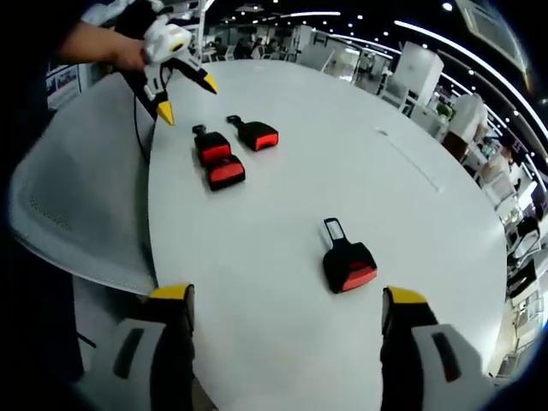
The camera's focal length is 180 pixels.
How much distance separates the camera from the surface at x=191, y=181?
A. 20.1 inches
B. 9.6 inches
B
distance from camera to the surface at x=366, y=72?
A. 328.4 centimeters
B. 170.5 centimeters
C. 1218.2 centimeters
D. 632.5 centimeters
A
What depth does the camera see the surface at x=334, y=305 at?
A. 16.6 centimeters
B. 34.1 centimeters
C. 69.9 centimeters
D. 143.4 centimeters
A
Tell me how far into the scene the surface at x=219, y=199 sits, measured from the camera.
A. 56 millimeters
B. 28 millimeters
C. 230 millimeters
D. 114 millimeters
C
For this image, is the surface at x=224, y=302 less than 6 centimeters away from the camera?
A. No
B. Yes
A
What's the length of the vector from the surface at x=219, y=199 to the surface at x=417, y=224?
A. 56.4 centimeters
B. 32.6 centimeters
B
